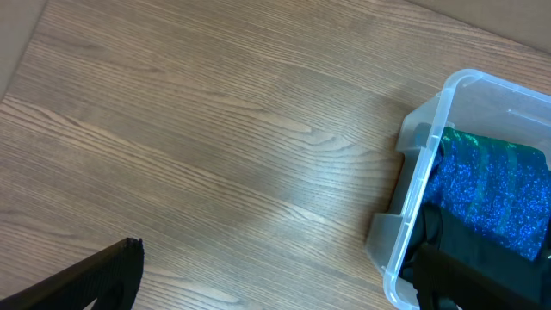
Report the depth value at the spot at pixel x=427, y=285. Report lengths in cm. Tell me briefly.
The camera is separated from the spot at pixel x=427, y=285 by 8.6cm.
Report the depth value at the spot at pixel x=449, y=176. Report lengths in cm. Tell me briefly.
The camera is separated from the spot at pixel x=449, y=176 by 37.1cm.
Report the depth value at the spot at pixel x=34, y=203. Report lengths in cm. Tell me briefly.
The camera is separated from the spot at pixel x=34, y=203 by 42.8cm.
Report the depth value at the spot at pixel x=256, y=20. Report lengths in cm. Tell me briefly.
The camera is separated from the spot at pixel x=256, y=20 by 45.2cm.
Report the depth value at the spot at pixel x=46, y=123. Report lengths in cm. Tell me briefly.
The camera is separated from the spot at pixel x=46, y=123 by 43.7cm.
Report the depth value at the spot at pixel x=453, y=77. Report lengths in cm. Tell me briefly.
The camera is separated from the spot at pixel x=453, y=77 by 31.1cm.
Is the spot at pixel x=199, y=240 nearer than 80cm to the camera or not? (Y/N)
Y
